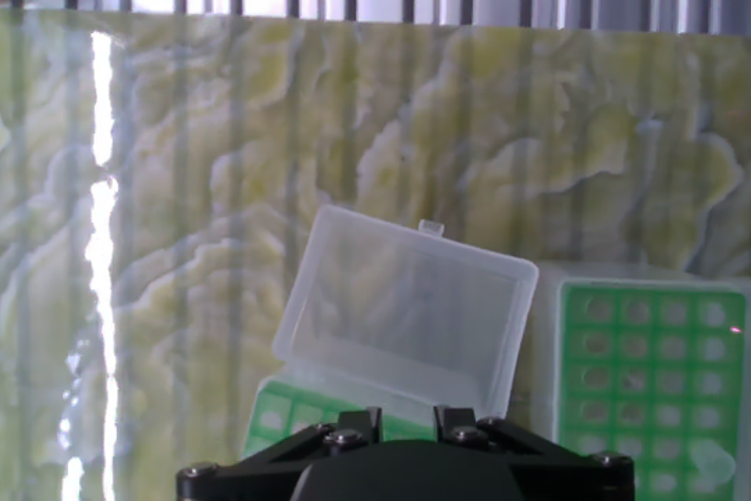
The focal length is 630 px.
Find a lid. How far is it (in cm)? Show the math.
Position in the image: (405, 315)
Opposite edges: (299, 273), (519, 341)
Size in the image = √((519 − 299)² + (341 − 273)²) = 230 px
Real size ≈ 16.2 cm
Distance from the camera = focal length × real size ÷ size in the image = 630 × 16.2 ÷ 230 = 44.4 cm
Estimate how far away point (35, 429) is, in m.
0.47
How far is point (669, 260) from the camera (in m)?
0.43
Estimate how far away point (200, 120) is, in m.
0.44
